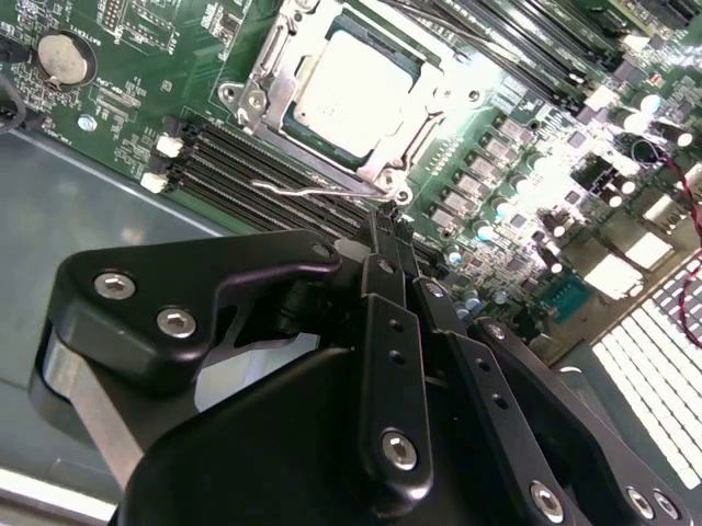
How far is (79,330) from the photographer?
0.225 feet

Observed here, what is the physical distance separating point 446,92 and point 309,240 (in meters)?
0.11

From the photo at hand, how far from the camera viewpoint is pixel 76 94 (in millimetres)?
196

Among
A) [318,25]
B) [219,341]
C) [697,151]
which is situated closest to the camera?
[219,341]

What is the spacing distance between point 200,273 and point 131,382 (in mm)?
24

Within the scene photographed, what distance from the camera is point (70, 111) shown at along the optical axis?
19.9 centimetres

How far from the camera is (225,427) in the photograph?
0.06 m

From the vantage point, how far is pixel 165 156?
0.20 metres

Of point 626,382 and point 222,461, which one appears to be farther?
point 626,382

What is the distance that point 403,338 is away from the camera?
0.300 feet

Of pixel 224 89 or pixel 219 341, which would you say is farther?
pixel 224 89

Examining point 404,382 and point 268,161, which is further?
point 268,161

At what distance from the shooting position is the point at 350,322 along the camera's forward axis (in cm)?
10.3

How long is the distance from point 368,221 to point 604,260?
0.12 metres

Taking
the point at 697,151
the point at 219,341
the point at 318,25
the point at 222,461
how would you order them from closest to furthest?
the point at 222,461 < the point at 219,341 < the point at 318,25 < the point at 697,151

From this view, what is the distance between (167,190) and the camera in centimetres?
20.3

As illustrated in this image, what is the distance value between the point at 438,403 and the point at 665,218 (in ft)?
0.60

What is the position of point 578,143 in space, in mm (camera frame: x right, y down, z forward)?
(107, -55, 202)

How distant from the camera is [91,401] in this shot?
0.229 feet

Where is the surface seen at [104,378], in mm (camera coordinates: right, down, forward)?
(-39, 19, 69)

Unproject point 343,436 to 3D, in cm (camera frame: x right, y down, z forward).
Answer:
(-0.1, 2.9, 7.0)

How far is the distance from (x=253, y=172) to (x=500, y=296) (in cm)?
15.0

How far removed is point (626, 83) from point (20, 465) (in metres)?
0.25
